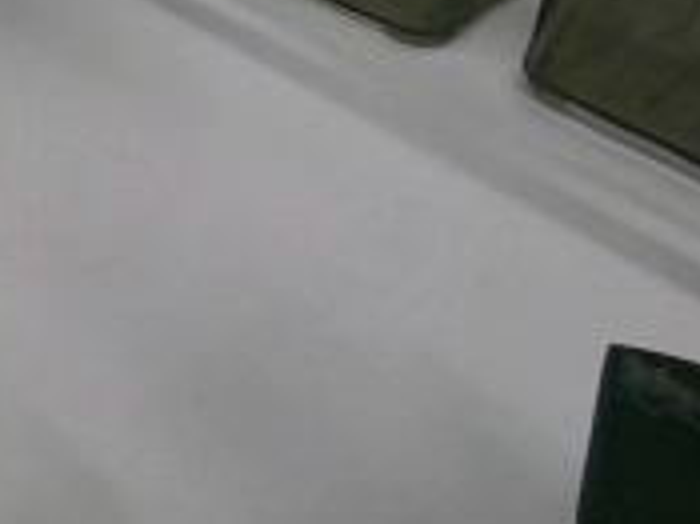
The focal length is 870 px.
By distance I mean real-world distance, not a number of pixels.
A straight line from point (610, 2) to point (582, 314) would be 6.7 cm long.
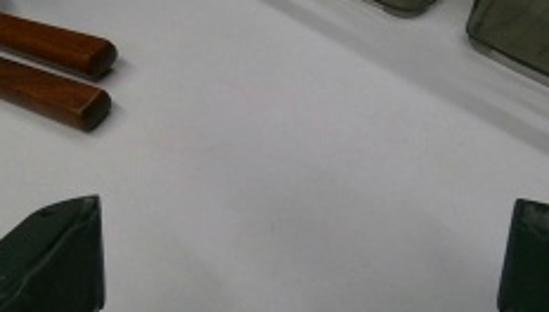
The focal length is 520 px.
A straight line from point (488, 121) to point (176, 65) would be 11.8 cm long.
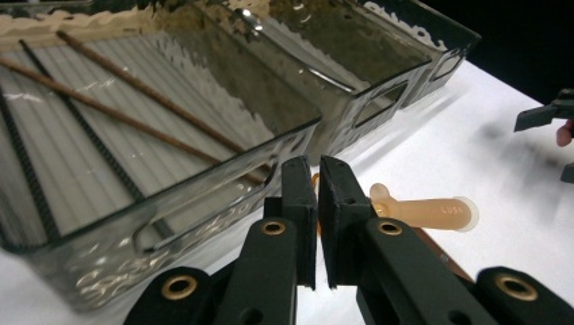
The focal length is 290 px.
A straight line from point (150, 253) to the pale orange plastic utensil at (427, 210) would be 14.0 cm long.
